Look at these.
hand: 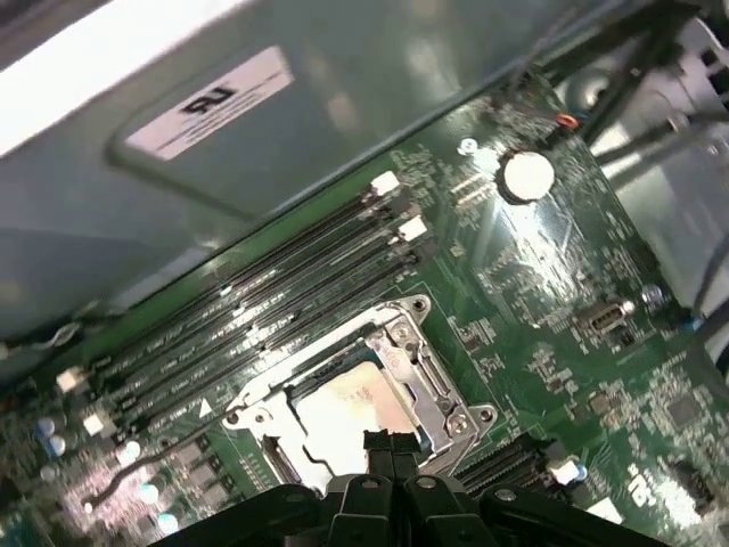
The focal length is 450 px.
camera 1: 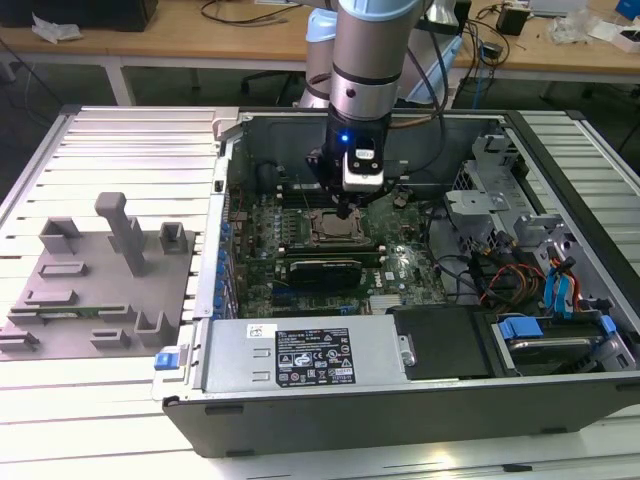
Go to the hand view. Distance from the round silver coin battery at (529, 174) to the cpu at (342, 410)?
12.5 cm
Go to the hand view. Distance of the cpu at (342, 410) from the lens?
18.8 cm
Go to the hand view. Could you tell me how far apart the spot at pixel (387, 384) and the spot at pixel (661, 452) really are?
12.6 cm
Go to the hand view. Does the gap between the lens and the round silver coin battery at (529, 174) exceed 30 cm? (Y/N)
N
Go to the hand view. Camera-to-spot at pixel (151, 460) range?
19.7 cm
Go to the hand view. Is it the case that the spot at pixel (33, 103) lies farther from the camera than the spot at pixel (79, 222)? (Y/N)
N
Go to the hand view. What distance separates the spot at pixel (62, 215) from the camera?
9.0 cm
